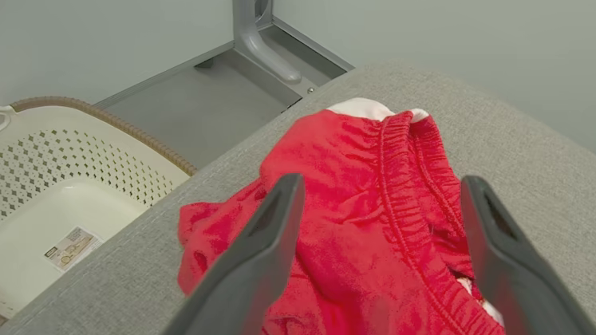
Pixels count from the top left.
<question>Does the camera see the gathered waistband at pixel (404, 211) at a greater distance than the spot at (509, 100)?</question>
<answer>No.</answer>
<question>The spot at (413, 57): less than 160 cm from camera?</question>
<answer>Yes.</answer>
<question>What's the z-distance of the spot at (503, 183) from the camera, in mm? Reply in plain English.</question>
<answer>The distance between the lens and the spot at (503, 183) is 271 mm.</answer>
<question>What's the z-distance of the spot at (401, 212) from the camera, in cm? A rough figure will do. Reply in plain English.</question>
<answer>The distance from the camera to the spot at (401, 212) is 19 cm.</answer>
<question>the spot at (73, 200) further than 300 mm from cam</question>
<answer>Yes.</answer>
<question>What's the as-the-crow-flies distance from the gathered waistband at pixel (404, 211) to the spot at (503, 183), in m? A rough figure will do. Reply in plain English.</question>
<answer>Taking depth into account, the gathered waistband at pixel (404, 211) and the spot at (503, 183) are 0.13 m apart.</answer>
